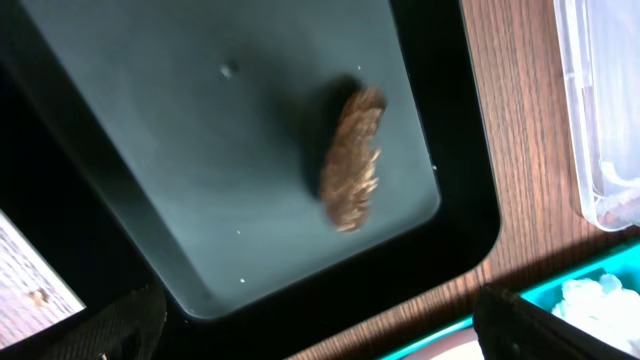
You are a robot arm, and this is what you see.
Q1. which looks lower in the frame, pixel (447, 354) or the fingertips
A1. Pixel (447, 354)

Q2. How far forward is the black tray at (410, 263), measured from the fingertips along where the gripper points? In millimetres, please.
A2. 84 millimetres

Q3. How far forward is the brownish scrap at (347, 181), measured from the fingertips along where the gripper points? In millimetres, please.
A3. 84 millimetres

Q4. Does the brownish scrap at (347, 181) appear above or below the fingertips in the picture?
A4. Above

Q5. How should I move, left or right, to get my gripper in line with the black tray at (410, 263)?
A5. Right

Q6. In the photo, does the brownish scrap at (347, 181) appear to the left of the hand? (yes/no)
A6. No

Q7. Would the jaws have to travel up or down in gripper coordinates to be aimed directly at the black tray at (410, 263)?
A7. Down

